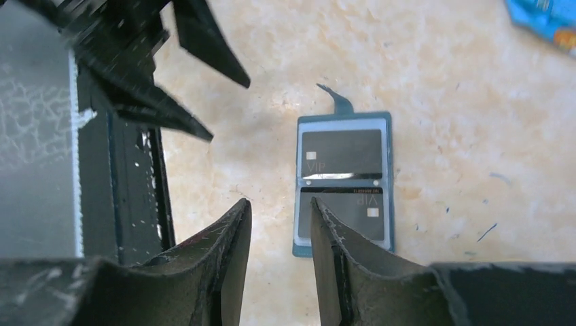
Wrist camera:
Question: How far do I shift left or right to line up with the black VIP card located at (354, 203)? Round it. Tell me briefly.
Answer: 7 cm right, more or less.

Question: What advance is still needed to bring the fingertips level with the black VIP card located at (354, 203)? Round it. Tell me briefly.
Answer: Close to 8 cm.

